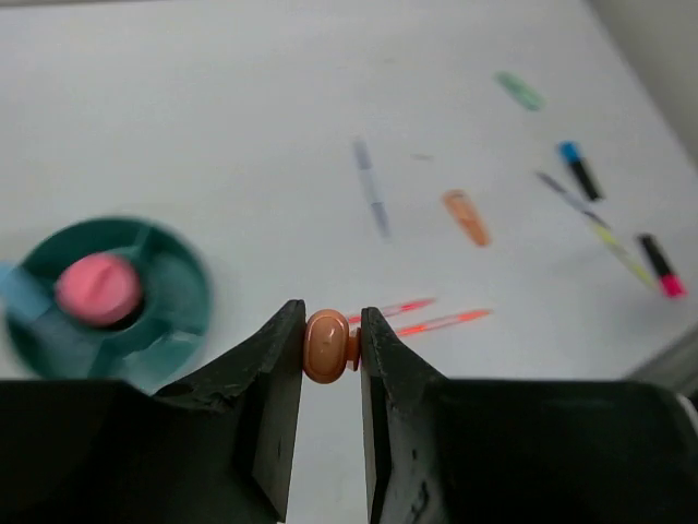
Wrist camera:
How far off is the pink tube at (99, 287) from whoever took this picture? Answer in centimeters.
27.5cm.
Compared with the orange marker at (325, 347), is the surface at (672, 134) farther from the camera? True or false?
true
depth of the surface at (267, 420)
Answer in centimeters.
The depth is 8.8cm.
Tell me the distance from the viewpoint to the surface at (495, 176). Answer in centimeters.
It's roughly 62.7cm from the lens.
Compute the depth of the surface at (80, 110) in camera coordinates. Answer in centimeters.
Maybe 47.0cm.
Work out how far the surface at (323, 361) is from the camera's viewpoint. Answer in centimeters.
It's 13.9cm away.
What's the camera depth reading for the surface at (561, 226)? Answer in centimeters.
It's 63.4cm away.
